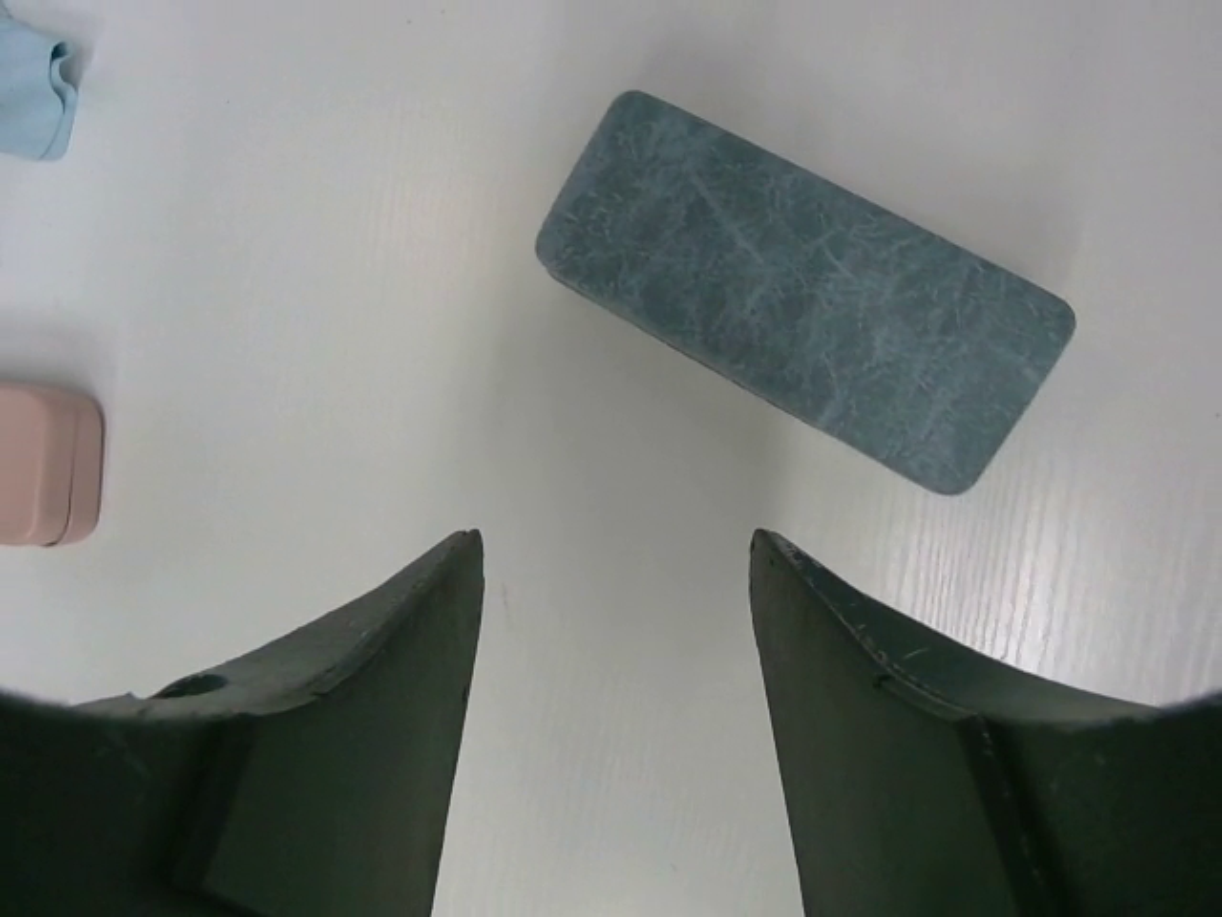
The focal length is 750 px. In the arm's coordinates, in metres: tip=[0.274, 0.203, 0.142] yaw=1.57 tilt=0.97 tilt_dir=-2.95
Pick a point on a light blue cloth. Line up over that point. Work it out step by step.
Light blue cloth: pixel (35, 94)
Where the gripper would land: (713, 526)
Error right in the picture ≈ -0.302 m
Error up in the picture ≈ 0.197 m
Picture right, in the arm's axes = (cos(yaw), sin(yaw)) = (cos(1.57), sin(1.57)) = (0.001, 1.000)
Picture up, in the arm's axes = (-sin(yaw), cos(yaw)) = (-1.000, 0.001)
Move = error right * picture right + error up * picture up = -0.302 * (0.001, 1.000) + 0.197 * (-1.000, 0.001) = (-0.197, -0.302) m
Goal = tip + move = (0.274, 0.203) + (-0.197, -0.302) = (0.077, -0.099) m
Length of the move = sqrt((-0.197)^2 + (-0.302)^2) = 0.361 m
Lined up before the move (within 0.02 m)? 0.361 >= 0.02, so no
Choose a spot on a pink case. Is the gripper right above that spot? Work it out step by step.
Pink case: pixel (48, 425)
Where the gripper would land: (713, 526)
Error right in the picture ≈ -0.277 m
Error up in the picture ≈ 0.044 m
Picture right, in the arm's axes = (cos(yaw), sin(yaw)) = (cos(1.57), sin(1.57)) = (0.001, 1.000)
Picture up, in the arm's axes = (-sin(yaw), cos(yaw)) = (-1.000, 0.001)
Move = error right * picture right + error up * picture up = -0.277 * (0.001, 1.000) + 0.044 * (-1.000, 0.001) = (-0.044, -0.277) m
Goal = tip + move = (0.274, 0.203) + (-0.044, -0.277) = (0.230, -0.074) m
Length of the move = sqrt((-0.044)^2 + (-0.277)^2) = 0.280 m
Lined up (within 0.02 m)? 0.280 >= 0.02, so no
